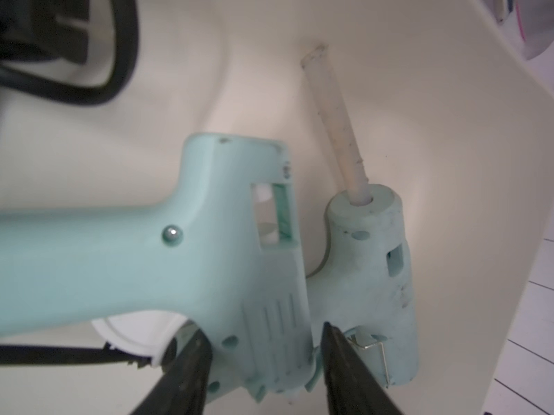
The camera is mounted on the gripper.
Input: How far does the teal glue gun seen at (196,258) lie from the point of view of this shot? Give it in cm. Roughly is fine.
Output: Looks like 7 cm.
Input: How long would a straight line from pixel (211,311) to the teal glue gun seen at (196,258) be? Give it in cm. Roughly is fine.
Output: ~2 cm
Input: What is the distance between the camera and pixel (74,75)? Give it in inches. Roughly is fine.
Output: About 3 in from the camera.
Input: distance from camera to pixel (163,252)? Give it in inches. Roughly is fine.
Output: Approximately 3 in.
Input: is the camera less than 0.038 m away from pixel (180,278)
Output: no
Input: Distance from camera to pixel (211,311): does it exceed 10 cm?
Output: no
